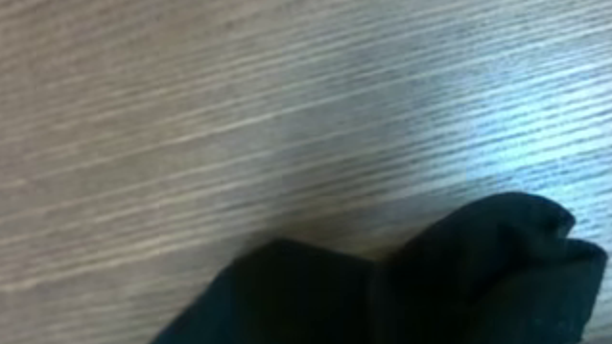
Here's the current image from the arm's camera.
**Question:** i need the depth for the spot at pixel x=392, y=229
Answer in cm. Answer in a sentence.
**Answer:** Looking through the camera, the spot at pixel x=392, y=229 is about 24.3 cm away.

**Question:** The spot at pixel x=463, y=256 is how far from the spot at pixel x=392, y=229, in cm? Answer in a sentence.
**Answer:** The spot at pixel x=392, y=229 and the spot at pixel x=463, y=256 sit about 3.0 cm from each other.

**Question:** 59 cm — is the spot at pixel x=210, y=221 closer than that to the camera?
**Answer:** Yes

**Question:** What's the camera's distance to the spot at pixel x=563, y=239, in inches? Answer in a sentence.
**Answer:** The range from the camera to the spot at pixel x=563, y=239 is 9.0 in.

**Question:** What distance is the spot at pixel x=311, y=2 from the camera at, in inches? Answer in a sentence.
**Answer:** From the lens, the spot at pixel x=311, y=2 is about 10.0 in away.

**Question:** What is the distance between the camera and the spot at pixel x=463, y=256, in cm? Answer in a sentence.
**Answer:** Measured from the camera, the spot at pixel x=463, y=256 is 23.2 cm away.

